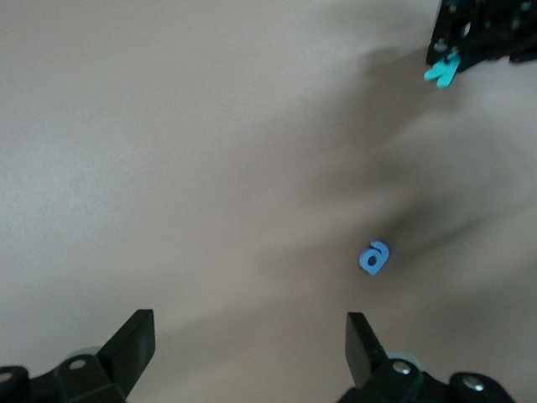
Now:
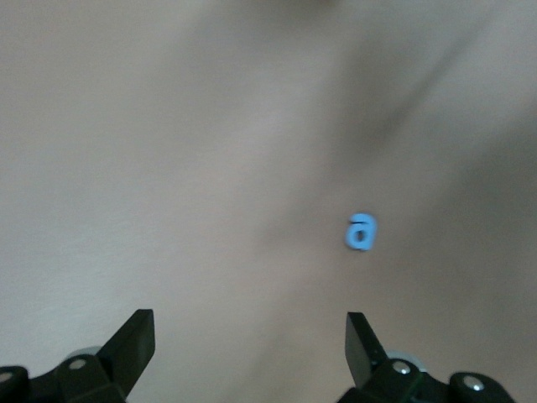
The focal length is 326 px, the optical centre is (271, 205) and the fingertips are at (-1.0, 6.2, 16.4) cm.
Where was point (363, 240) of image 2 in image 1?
[374, 265]
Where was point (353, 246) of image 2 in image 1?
[364, 268]
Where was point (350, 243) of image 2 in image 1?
[362, 263]
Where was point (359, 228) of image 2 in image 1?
[373, 254]
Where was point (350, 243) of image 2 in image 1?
[362, 263]
